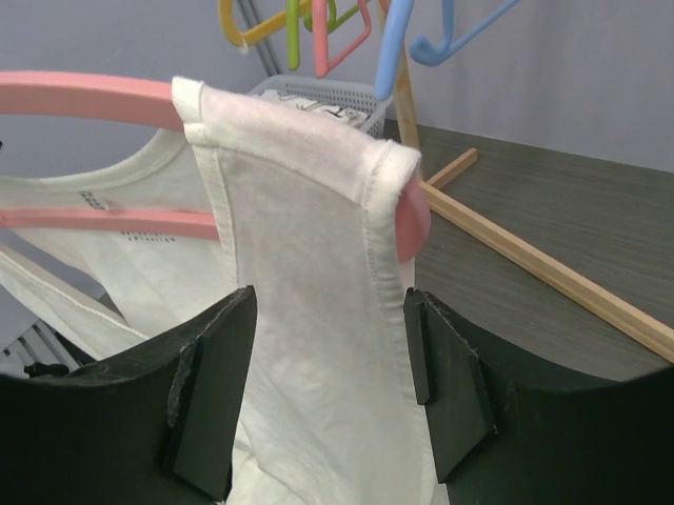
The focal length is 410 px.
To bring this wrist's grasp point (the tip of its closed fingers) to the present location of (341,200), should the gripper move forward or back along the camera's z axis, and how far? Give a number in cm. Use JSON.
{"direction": "back", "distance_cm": 1.9}

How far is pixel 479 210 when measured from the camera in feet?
2.175

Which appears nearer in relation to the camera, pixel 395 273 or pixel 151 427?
pixel 151 427

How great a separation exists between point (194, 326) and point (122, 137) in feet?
2.654

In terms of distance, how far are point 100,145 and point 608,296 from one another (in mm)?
844

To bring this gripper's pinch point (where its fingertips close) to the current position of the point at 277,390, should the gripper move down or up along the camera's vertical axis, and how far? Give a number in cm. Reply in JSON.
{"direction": "down", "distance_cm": 6.1}

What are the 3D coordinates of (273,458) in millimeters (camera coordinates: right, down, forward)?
(-49, 155, 308)

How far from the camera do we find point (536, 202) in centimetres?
64.3

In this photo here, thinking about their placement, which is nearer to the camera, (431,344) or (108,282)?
(431,344)

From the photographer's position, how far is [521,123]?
0.702 m

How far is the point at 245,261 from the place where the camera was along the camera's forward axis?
17.1 centimetres

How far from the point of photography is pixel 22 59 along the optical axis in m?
0.633

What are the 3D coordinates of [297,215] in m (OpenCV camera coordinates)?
(-0.014, -0.013, 0.145)

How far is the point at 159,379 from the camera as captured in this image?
7.5cm

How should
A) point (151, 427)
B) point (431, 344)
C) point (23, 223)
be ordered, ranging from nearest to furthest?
point (151, 427), point (431, 344), point (23, 223)

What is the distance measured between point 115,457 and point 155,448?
12 mm

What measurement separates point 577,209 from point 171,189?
1.969 ft

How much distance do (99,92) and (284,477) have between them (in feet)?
0.961

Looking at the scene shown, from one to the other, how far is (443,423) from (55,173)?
82.2 cm

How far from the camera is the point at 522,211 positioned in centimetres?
63.9

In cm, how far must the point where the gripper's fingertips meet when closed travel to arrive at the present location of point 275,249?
3.2

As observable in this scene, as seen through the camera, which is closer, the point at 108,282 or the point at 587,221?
the point at 108,282

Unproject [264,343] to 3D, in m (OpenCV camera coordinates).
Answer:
(-0.038, 0.046, 0.210)

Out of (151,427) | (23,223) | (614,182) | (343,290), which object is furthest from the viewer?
(614,182)

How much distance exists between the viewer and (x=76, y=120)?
0.712m

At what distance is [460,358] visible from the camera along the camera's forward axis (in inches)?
3.64

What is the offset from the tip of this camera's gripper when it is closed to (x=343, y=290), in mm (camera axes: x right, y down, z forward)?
(5, -3, 6)
